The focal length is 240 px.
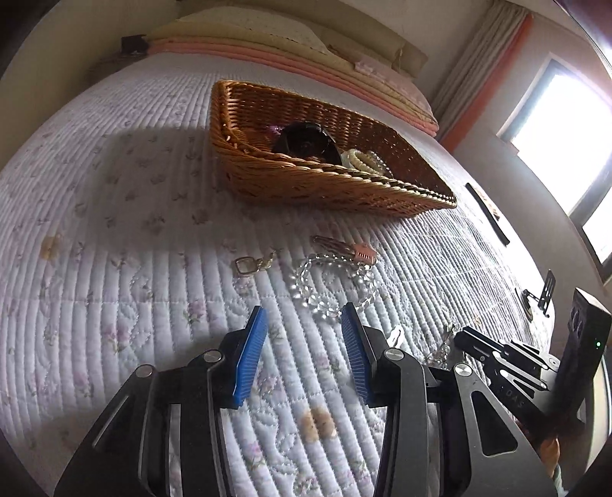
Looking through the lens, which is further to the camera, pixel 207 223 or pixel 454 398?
pixel 207 223

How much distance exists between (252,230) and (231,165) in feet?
0.179

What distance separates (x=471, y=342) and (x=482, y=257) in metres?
0.267

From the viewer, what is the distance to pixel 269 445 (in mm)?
90

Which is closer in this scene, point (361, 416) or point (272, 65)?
point (361, 416)

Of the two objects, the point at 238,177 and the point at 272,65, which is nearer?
the point at 238,177

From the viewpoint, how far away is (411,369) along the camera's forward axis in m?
0.065

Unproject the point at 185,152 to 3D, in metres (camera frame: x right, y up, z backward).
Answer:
(-0.121, 0.102, -0.200)

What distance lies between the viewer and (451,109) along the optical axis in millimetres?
1565

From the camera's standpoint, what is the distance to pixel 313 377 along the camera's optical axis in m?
0.124

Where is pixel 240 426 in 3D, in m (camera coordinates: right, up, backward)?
(-0.033, -0.086, -0.092)

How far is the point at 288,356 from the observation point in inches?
4.98

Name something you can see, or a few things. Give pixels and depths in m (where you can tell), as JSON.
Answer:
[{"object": "pink hair clip", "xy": [344, 249], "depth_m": 0.197}, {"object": "cream bead bracelet", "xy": [367, 161]}, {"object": "gold charm", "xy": [252, 263], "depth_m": 0.157}, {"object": "brown wicker basket", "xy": [344, 187], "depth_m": 0.170}, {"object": "bright window", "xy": [565, 126]}, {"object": "clear crystal bead bracelet", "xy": [332, 283]}]

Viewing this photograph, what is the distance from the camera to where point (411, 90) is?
3.634 ft

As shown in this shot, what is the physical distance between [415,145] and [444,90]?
176.4 centimetres

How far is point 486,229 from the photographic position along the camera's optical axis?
19.42 inches

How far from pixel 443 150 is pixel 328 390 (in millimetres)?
1488

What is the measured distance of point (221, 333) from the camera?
0.119 meters
